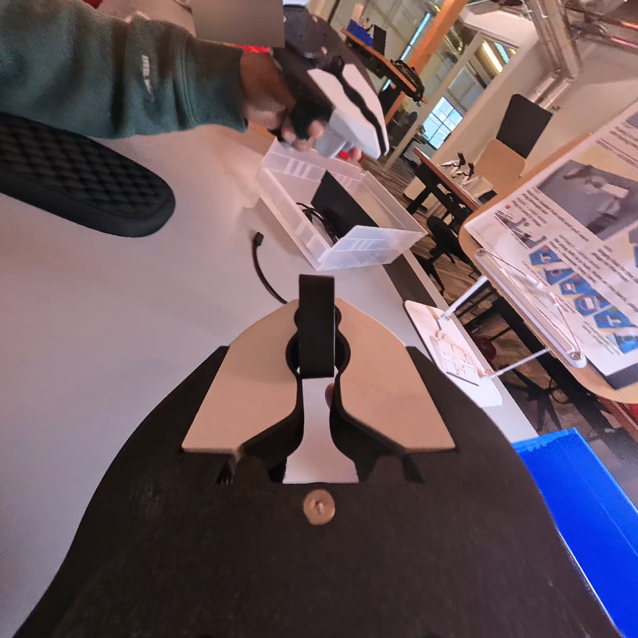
- Please report the distance between the lens and the surface at [142, 449].
- 6.3 cm
- How far away from the viewer does the flat black hub at [317, 331] sit?
- 7.6 cm
- Looking at this photo, what's the depth of the surface at [283, 121]?
- 30.0 cm
- What depth does the camera see the tilted printed sheet at [569, 241] at?
- 37.9 cm
- What depth does the camera see the surface at [431, 458] at?
- 6.2 cm
- Tell me how far it is between the tilted printed sheet at [569, 241] and the small plug at [259, 238].
- 44.2 cm
- Need depth of the blue bin at [586, 511] from the camera.
- 32.0 cm
- I need to know if the small plug at [259, 238] is closer than 70 cm to the camera. Answer yes or no.
- yes
